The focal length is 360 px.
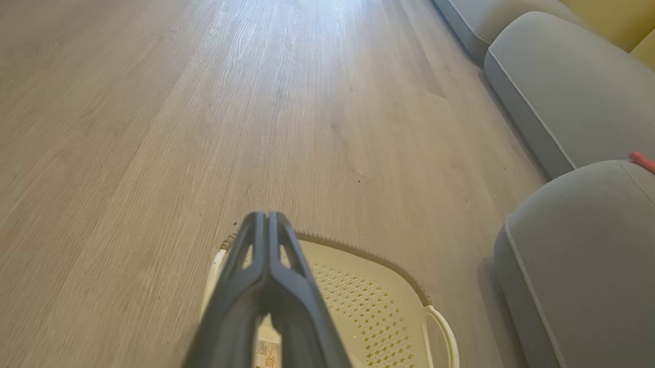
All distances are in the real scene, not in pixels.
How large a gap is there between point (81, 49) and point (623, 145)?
145.6 centimetres

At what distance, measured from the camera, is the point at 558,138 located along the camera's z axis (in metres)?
1.283

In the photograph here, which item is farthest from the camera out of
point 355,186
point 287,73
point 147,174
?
point 287,73

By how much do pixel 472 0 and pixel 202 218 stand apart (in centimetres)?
201.3

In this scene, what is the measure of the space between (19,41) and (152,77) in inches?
11.93

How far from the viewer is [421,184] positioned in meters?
0.993

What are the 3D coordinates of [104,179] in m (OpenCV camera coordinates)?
(-0.397, -0.008, 0.585)

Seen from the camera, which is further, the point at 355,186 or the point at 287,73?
the point at 287,73

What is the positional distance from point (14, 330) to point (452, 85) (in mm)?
1629

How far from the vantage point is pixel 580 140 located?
1204mm

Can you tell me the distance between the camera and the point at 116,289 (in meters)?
0.481

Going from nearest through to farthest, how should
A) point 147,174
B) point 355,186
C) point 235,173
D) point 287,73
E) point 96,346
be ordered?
point 96,346
point 147,174
point 235,173
point 355,186
point 287,73

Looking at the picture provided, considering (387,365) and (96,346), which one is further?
(387,365)

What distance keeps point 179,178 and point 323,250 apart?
33.2cm

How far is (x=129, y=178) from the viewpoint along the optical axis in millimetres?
608

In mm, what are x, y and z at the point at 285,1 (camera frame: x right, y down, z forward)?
(-180, -789, 1504)

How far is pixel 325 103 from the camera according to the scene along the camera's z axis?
3.505 ft

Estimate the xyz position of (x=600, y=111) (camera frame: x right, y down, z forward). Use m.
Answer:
(0.821, -0.220, 1.172)

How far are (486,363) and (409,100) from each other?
88.9cm

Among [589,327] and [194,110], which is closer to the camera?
[589,327]

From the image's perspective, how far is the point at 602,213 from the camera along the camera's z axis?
626 millimetres

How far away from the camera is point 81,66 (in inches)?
29.07

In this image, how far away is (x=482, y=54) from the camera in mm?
1899
